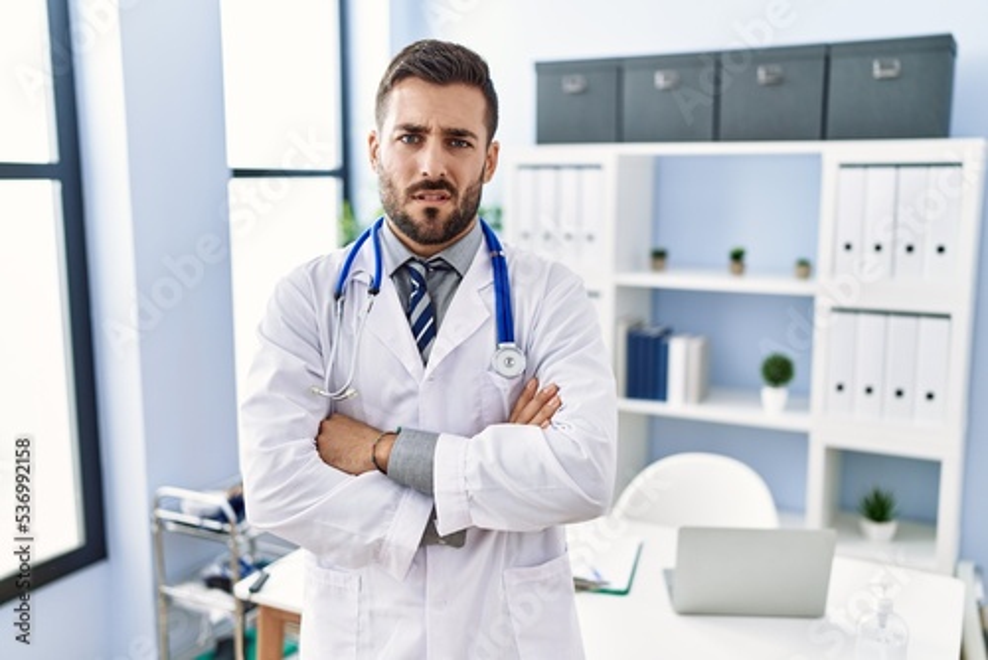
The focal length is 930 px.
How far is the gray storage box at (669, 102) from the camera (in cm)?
298.6
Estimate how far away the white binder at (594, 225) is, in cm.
311.7
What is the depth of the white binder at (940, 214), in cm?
262.9
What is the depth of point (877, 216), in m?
2.71
